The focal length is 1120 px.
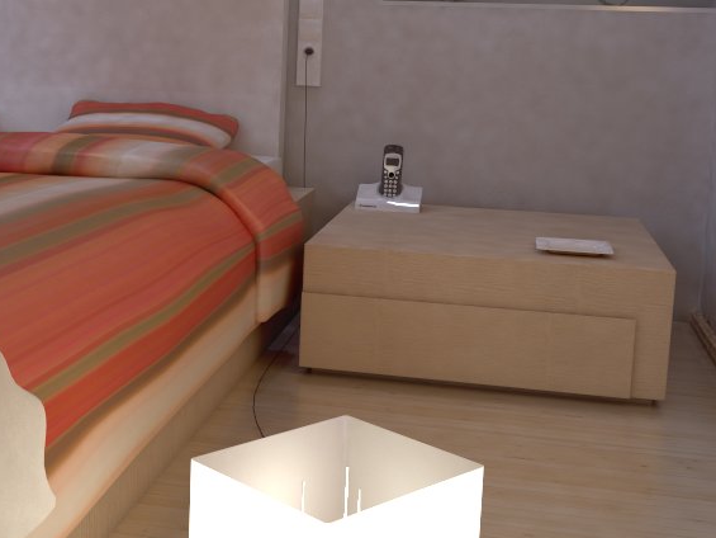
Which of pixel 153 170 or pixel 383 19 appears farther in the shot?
pixel 383 19

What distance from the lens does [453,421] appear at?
2525mm

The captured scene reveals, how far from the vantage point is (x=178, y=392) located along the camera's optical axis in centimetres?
197

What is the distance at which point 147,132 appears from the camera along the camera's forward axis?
3.26 metres

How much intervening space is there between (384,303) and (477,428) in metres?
0.40

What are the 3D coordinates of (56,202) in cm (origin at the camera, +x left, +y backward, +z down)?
(58, -210, -13)

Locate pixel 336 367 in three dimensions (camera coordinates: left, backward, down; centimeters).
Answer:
(5, -278, 24)

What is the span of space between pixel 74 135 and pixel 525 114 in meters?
1.45

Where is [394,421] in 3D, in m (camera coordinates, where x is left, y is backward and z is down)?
(-0.08, -2.50, 0.33)

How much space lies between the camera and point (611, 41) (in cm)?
346

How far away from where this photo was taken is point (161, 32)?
3543mm

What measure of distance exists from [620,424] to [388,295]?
1.96 ft

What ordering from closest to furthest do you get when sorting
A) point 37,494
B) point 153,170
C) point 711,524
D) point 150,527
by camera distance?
point 37,494 < point 150,527 < point 711,524 < point 153,170

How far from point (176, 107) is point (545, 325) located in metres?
1.45

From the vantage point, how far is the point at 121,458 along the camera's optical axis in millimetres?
1676

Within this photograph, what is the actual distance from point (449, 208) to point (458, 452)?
1257 mm

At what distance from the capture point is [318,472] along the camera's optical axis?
147cm

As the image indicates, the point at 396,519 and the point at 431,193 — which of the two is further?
the point at 431,193

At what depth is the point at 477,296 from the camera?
271cm

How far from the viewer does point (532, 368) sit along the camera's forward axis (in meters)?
2.71

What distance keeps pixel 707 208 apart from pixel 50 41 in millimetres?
2139

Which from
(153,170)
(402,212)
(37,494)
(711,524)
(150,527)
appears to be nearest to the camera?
(37,494)

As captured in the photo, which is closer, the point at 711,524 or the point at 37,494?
the point at 37,494
